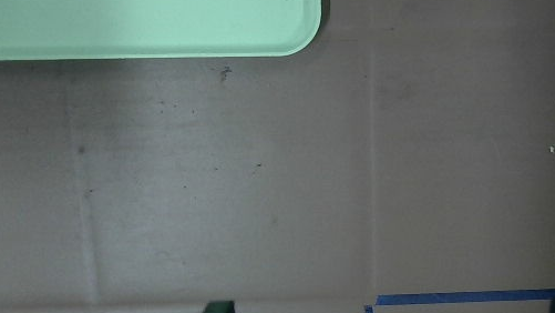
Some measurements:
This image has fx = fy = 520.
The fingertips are 28 cm off the table.
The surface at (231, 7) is 0 cm above the table.
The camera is 43 cm above the table.
